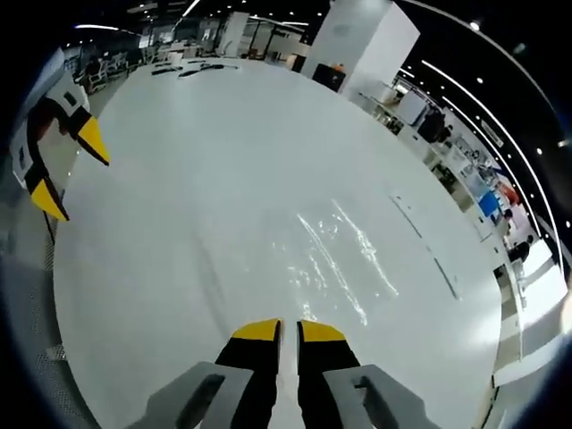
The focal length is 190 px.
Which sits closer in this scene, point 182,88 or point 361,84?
point 182,88

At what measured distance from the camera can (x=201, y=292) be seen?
0.150 meters

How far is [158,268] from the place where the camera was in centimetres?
14.6

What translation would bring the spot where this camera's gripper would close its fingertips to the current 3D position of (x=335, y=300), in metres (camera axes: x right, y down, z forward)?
(0.042, 0.021, 0.061)

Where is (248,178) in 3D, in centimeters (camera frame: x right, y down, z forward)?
(-5.2, -7.0, 24.6)

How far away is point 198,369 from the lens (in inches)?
2.05

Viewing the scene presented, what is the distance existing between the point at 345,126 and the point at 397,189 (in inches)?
11.02

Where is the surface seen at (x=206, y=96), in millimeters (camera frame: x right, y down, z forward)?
(-214, -361, 380)

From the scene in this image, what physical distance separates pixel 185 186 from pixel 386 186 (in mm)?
397

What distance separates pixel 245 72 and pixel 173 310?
97.7 cm

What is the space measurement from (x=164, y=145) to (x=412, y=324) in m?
0.464

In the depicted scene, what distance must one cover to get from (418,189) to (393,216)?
266mm

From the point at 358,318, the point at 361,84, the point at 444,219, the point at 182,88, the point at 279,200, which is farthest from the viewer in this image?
the point at 361,84

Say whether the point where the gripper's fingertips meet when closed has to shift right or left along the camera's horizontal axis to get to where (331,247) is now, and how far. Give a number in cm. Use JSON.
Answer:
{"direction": "right", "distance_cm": 4.4}

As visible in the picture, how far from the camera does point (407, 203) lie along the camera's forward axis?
378mm

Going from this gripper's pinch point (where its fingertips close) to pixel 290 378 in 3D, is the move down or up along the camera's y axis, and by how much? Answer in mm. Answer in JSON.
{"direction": "down", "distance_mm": 78}

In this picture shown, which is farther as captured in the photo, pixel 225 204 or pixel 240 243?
pixel 225 204

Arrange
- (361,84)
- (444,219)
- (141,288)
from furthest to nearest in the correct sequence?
(361,84)
(444,219)
(141,288)

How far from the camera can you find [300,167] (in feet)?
0.984

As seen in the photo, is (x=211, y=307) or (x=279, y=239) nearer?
(x=211, y=307)

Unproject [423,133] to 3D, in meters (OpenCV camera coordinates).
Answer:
(1.535, -1.083, 1.499)

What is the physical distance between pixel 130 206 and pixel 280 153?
0.247 metres

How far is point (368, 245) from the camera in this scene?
0.253 metres

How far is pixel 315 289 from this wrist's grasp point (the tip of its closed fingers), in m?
0.065

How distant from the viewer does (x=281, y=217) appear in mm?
228

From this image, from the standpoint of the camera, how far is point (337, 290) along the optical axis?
19.7 centimetres

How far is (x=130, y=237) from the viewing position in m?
0.148
